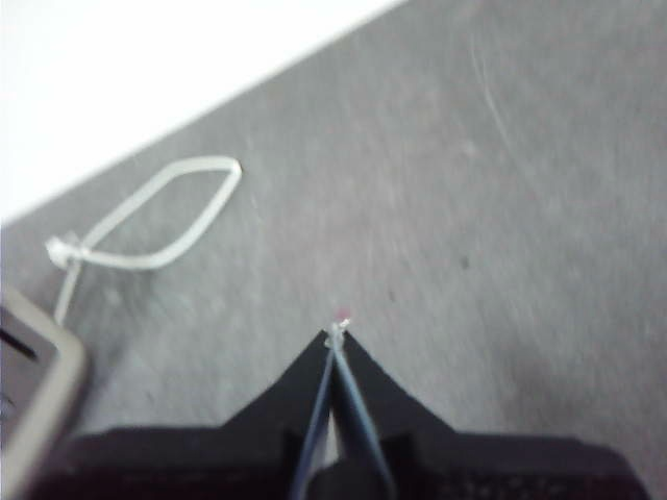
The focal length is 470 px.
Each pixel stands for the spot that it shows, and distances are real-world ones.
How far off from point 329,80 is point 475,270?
40.1cm

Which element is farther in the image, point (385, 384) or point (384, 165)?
point (384, 165)

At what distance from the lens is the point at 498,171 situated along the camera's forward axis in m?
0.350

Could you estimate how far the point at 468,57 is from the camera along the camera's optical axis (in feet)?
1.601

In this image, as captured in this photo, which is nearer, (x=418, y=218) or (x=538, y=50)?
(x=418, y=218)

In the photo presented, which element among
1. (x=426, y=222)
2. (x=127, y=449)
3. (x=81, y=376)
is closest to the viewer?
(x=127, y=449)

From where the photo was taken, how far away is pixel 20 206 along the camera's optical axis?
807mm

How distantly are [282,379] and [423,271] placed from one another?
0.749ft

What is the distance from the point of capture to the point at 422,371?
0.266 metres

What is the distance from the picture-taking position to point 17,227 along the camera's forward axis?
762 mm

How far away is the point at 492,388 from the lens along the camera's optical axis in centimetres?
24.2

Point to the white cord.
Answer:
(142, 196)

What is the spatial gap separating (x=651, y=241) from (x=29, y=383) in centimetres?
40.7

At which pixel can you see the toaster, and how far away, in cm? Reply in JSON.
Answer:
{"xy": [38, 384], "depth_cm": 33.5}

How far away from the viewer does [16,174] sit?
76.8 cm

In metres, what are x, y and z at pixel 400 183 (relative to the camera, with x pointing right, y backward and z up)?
(0.049, -0.393, 0.054)

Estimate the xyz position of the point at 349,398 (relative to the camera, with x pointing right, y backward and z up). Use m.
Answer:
(0.002, -0.099, -0.031)

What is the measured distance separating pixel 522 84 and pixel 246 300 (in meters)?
0.301

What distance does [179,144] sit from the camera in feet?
2.261
